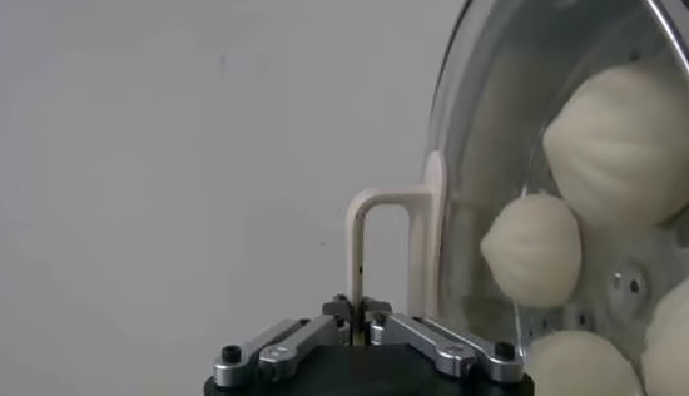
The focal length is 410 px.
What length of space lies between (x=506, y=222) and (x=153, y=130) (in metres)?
0.435

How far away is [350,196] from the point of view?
534 millimetres

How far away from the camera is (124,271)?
54.1cm

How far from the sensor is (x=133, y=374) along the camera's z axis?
56.9cm

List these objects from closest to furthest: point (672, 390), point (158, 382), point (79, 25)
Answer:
point (672, 390) → point (79, 25) → point (158, 382)

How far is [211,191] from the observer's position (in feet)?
1.731

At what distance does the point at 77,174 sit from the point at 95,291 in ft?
0.522

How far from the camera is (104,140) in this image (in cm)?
51.5

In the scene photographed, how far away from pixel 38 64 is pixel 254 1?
27.9 cm

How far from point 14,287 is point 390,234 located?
51.4 centimetres

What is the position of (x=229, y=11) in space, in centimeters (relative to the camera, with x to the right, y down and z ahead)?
(-13.9, -22.4, 49.7)

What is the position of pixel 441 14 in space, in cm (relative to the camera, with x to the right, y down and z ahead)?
(11.6, -21.9, 50.1)

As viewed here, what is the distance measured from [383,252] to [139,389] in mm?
404

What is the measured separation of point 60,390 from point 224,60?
0.520 m

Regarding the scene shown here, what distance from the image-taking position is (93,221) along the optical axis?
1.738 ft

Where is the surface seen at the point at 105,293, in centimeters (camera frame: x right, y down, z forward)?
(-32.6, 13.1, 54.6)

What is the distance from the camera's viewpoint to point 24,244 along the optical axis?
20.85 inches

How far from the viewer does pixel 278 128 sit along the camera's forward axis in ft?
1.701

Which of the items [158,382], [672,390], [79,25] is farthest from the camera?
[158,382]

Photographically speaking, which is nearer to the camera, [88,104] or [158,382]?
[88,104]

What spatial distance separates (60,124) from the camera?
509 mm
